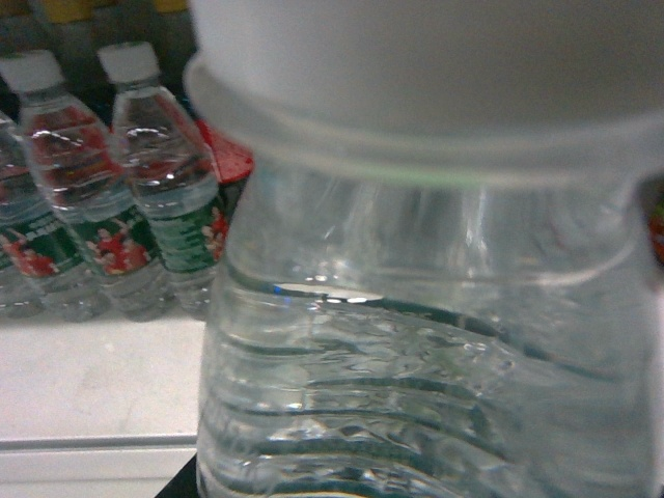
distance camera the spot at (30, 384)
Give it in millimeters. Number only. 342
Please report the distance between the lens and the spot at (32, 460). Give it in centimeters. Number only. 30.2
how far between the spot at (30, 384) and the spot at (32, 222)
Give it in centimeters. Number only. 13.6
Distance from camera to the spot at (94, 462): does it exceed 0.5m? nope
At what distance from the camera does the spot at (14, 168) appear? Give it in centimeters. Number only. 30.0
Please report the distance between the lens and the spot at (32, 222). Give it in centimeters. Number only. 31.9
